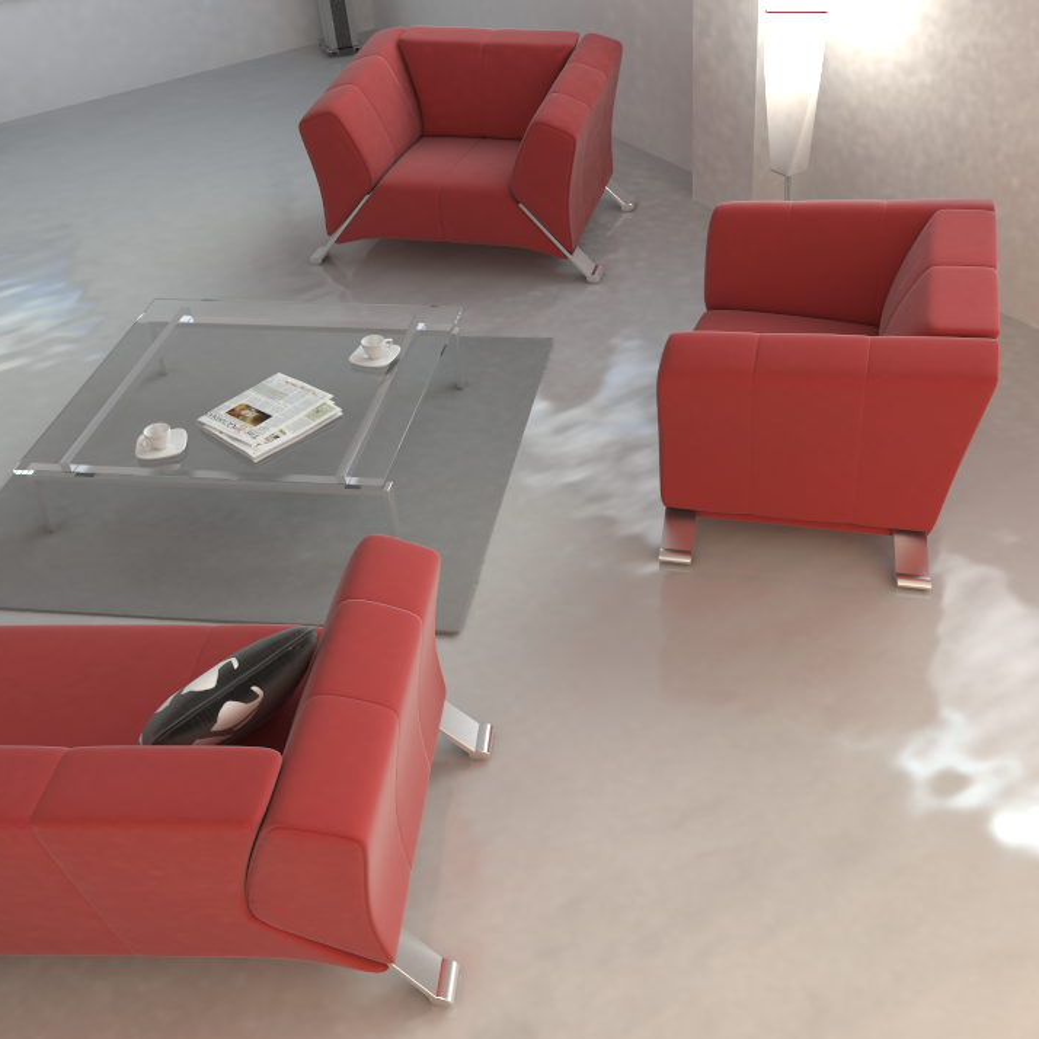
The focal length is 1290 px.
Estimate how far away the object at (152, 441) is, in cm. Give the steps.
Edge pixels: (136, 441), (187, 441)
True span ≈ 15.6 cm
Apparent span = 187 - 136 = 51 px
Distance = focal length * true span / apparent span = 1290 * 15.6 / 51 = 394.6 cm
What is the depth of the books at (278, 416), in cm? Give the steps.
Edge pixels: (197, 423), (341, 411)
True span ≈ 45.9 cm
Apparent span = sqrt((341 - 197)^2 + (423 - 411)^2) = 144 px
Distance = focal length * true span / apparent span = 1290 * 45.9 / 144 = 411.2 cm
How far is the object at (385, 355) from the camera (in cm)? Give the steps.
Edge pixels: (352, 352), (400, 352)
True span ≈ 16.2 cm
Apparent span = 400 - 352 = 48 px
Distance = focal length * true span / apparent span = 1290 * 16.2 / 48 = 435.4 cm
